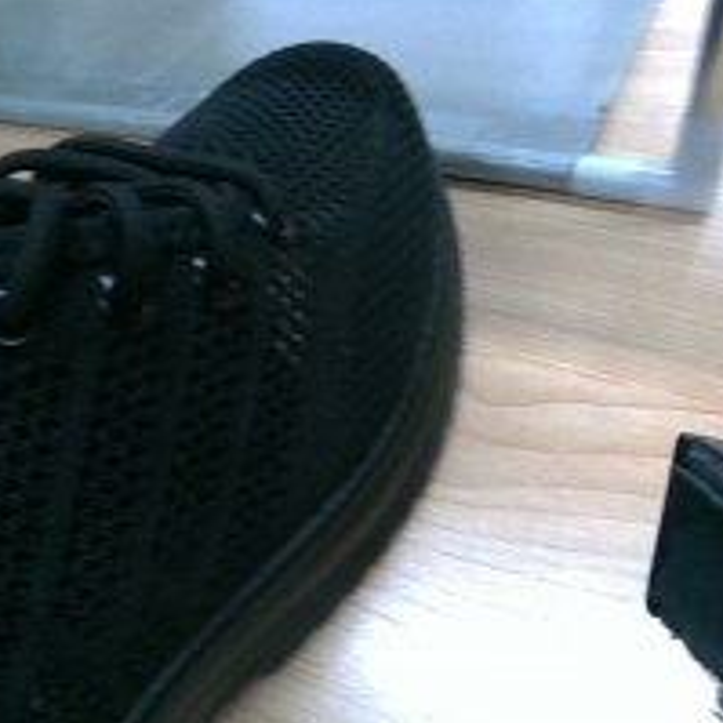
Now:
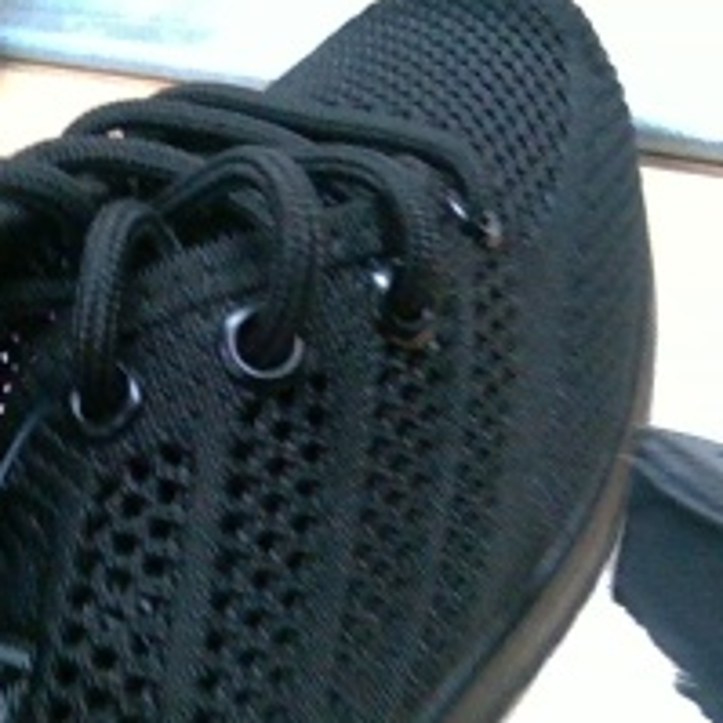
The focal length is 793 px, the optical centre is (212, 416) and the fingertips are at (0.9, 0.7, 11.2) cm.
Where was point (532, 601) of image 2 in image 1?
[342, 507]
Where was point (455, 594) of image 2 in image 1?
[259, 488]
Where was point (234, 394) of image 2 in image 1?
[101, 335]
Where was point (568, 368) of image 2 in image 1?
[355, 332]
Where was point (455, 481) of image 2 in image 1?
[256, 406]
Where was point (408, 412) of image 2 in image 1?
[218, 354]
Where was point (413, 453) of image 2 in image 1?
[221, 384]
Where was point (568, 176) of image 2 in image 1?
[364, 195]
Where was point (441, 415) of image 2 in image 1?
[244, 358]
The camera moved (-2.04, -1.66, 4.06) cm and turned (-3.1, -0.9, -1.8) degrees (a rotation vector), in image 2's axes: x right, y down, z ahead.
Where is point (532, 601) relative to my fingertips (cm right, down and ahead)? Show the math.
In image 1: (342, 507)
Lens distortion: small
Corrected for the turn = (342, 507) rotated by (3.1, 0.9, 1.8) degrees = (352, 468)
Parallax in x = 352 - 532 = -180 px
Pixels from centre = 352 - 212 = 140 px
Depth = (focal length · move right - pixels from centre · move ahead) / parallax = (793 · (-2.04) - 140 · 4.06) / (-180) = (-1617.72 - 568.4) / (-180) = -2186.12 / (-180) = 12.1 cm
Right of the camera = (x - centre x) · depth / focal length = (532 - 212) · 12.1 / 793 = 4.9 cm
Down from the camera = (y - centre y) · depth / focal length = (601 - 416) · 12.1 / 793 = 2.8 cm
Offset = (right, down, depth) - fingertips = (4.9, 2.8, 12.1) - (0.9, 0.7, 11.2) = (4.0, 2.1, 0.9) cm
Is that point where the fingertips would close? no
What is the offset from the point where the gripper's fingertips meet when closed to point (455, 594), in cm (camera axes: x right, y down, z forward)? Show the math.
In image 1: (259, 488)
Lens distortion: small
Corrected for the turn = (259, 488) rotated by (3.1, 0.9, 1.8) degrees = (270, 447)
Parallax in x = 270 - 455 = -185 px
Pixels from centre = 270 - 212 = 58 px
Depth = (focal length · move right - pixels from centre · move ahead) / parallax = (793 · (-2.04) - 58 · 4.06) / (-185) = (-1617.72 - 235.48) / (-185) = -1853.2 / (-185) = 10.0 cm
Right of the camera = (x - centre x) · depth / focal length = (455 - 212) · 10.0 / 793 = 3.1 cm
Down from the camera = (y - centre y) · depth / focal length = (594 - 416) · 10.0 / 793 = 2.2 cm
Offset = (right, down, depth) - fingertips = (3.1, 2.2, 10.0) - (0.9, 0.7, 11.2) = (2.2, 1.5, -1.2) cm
Is that point where the fingertips would close? maybe
